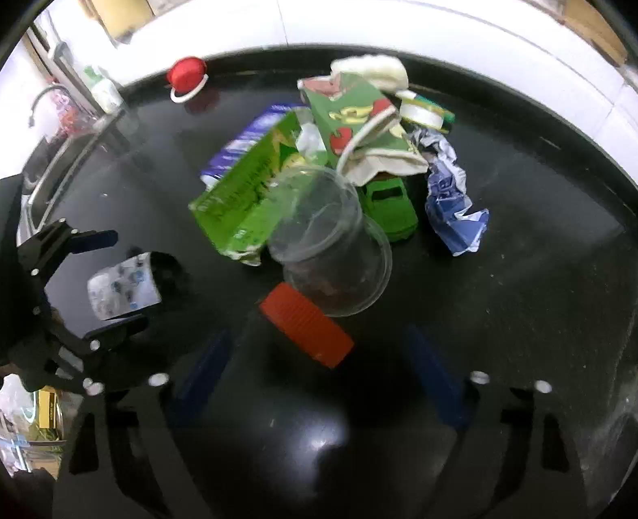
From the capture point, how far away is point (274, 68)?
0.28 m

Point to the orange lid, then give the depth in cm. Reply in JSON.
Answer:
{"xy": [306, 329], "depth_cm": 10.2}

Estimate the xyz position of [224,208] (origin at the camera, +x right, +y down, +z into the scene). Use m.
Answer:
(-0.059, -0.032, 0.147)

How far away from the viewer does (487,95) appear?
0.19m

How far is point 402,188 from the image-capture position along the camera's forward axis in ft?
0.50

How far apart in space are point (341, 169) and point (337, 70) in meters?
0.18

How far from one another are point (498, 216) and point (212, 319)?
0.23 m

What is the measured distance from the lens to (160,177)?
227 millimetres

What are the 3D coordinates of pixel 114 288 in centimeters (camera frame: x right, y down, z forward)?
(-17.5, 2.4, 15.8)

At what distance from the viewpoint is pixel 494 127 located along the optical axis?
0.657 feet

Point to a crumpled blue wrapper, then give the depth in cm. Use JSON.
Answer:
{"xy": [452, 203], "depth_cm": 14.3}

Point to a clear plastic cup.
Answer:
(330, 248)

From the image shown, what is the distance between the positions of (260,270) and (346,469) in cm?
14.6

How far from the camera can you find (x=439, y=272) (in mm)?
153

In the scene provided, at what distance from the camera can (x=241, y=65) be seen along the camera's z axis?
290 millimetres

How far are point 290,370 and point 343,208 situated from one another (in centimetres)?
10.4

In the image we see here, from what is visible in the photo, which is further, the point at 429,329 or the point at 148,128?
the point at 148,128

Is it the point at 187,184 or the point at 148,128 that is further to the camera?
the point at 148,128

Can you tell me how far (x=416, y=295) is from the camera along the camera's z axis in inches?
5.87

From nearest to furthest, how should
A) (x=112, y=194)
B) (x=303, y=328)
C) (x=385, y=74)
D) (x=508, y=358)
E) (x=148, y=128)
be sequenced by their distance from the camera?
(x=303, y=328) → (x=508, y=358) → (x=385, y=74) → (x=112, y=194) → (x=148, y=128)
